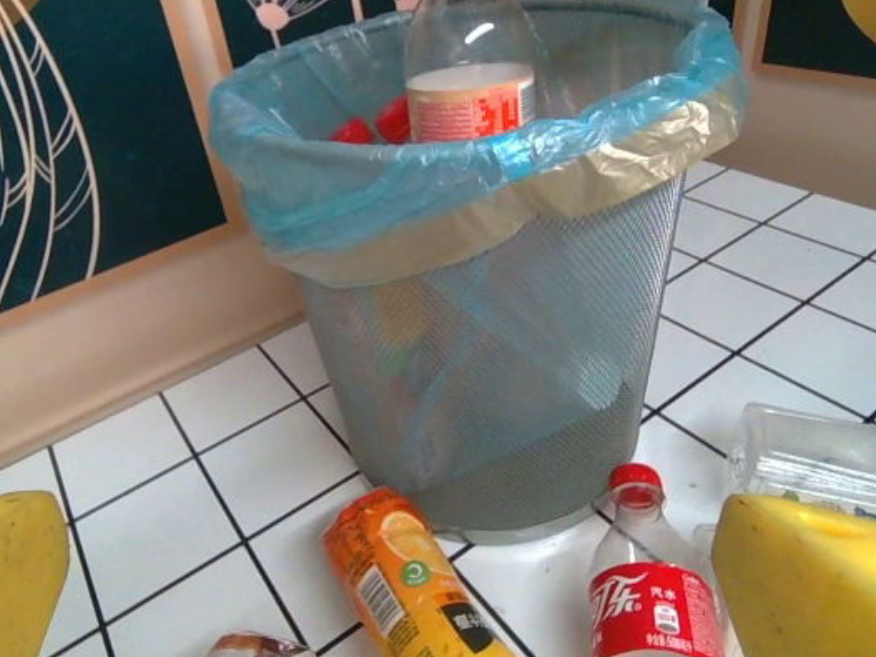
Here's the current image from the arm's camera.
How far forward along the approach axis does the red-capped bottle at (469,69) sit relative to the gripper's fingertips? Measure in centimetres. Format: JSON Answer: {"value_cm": 23.4}
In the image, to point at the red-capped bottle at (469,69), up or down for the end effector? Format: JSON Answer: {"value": "up"}
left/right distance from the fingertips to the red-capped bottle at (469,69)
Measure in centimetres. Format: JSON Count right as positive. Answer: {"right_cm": 3.7}
